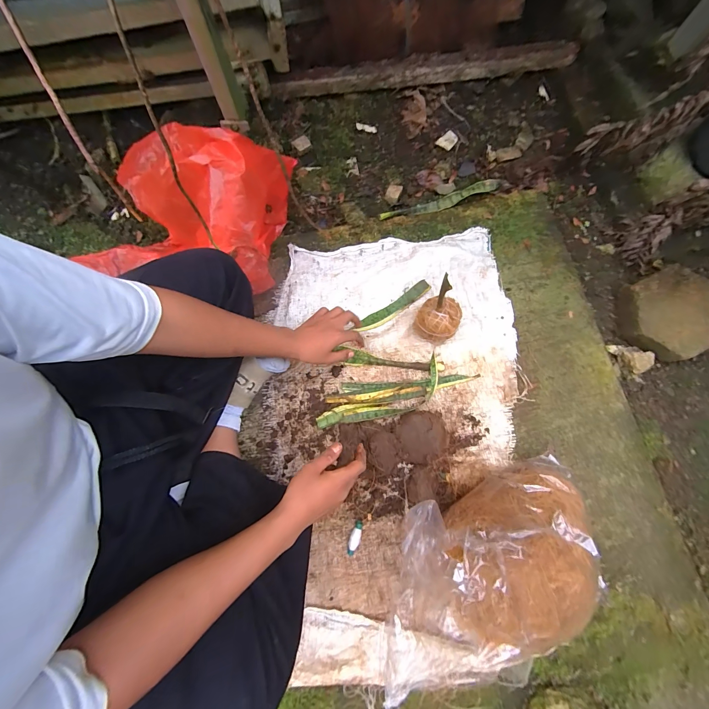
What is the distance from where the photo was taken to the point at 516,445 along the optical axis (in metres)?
0.64

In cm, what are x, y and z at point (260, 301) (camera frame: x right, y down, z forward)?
(-21.0, -11.8, 70.4)

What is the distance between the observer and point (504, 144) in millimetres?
844

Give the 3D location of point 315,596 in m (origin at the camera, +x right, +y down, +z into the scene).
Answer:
(-0.072, 0.450, 0.587)

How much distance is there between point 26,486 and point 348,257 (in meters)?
0.63

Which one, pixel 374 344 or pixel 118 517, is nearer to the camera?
pixel 118 517

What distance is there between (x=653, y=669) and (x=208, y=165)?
119.3 cm

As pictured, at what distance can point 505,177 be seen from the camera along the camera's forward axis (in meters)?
0.82

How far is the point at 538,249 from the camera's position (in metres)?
0.75

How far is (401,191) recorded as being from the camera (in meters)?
0.78

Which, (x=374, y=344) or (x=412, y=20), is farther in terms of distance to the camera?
(x=412, y=20)

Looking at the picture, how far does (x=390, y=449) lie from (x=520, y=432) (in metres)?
0.28

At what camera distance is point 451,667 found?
1.556 ft

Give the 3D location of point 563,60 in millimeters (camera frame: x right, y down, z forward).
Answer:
(569, -800, 860)

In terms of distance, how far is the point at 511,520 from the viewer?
0.50 metres

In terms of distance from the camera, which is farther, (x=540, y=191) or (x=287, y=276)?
(x=540, y=191)

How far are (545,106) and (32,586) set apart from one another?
1358 mm

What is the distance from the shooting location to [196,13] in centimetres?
50.4

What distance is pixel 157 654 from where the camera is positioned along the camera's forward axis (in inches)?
12.28

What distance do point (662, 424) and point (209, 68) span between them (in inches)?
46.83

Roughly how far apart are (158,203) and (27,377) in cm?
47.8

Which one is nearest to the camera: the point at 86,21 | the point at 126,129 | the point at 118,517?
the point at 118,517

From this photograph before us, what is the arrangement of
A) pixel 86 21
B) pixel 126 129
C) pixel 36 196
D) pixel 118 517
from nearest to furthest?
pixel 118 517, pixel 86 21, pixel 36 196, pixel 126 129
